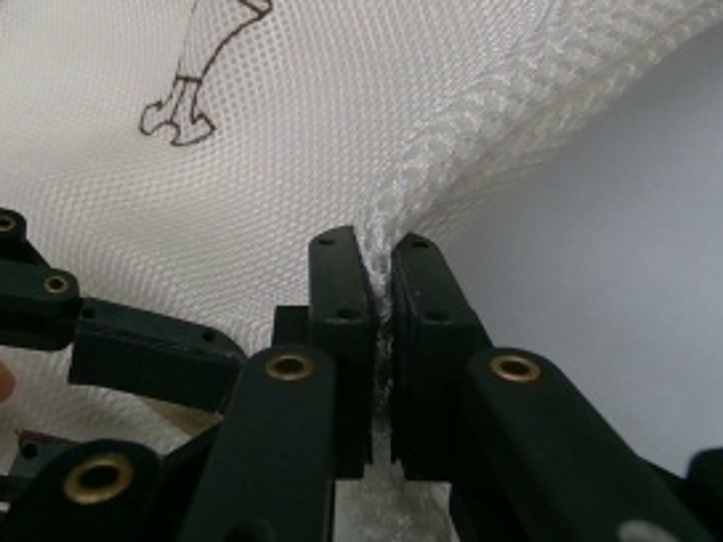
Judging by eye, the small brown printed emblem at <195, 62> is 9 in from the camera.
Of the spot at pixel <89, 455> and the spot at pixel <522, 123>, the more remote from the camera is the spot at pixel <522, 123>.
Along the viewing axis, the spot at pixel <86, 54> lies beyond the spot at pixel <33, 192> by 2 in.
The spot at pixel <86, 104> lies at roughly 10 in from the camera.
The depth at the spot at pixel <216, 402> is 5 in.
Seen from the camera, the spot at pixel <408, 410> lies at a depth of 3 in.
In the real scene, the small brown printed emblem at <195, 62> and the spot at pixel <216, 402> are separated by 6 in, point to point.
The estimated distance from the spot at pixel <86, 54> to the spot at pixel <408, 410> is 10 in.
